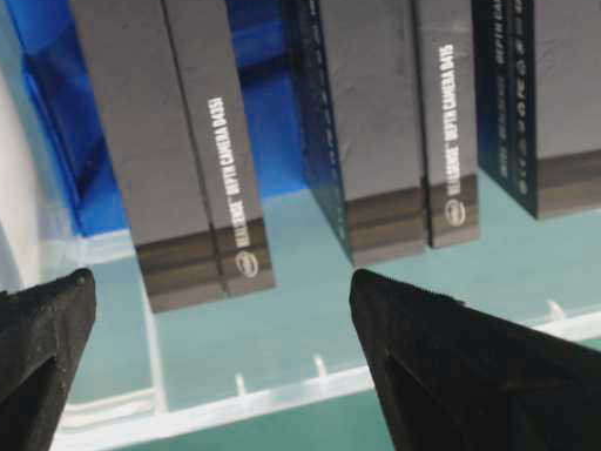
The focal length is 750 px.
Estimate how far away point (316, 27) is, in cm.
27.3
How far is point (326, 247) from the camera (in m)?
0.338
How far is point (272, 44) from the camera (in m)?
0.353
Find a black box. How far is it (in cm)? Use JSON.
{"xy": [443, 5], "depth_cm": 26.5}
